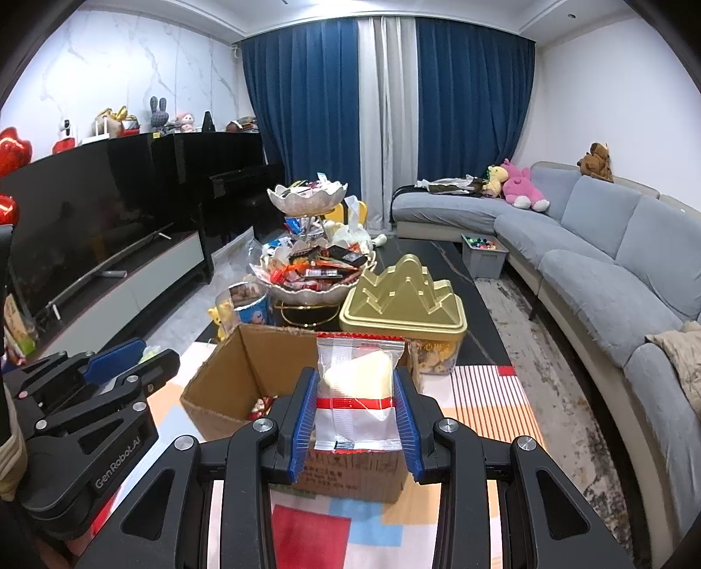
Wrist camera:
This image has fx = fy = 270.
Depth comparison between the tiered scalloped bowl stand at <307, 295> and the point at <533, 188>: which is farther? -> point at <533, 188>
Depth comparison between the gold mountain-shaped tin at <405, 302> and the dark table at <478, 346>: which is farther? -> dark table
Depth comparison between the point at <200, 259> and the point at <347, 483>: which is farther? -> point at <200, 259>
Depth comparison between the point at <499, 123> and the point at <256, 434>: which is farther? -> point at <499, 123>
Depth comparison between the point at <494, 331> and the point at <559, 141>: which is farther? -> point at <559, 141>
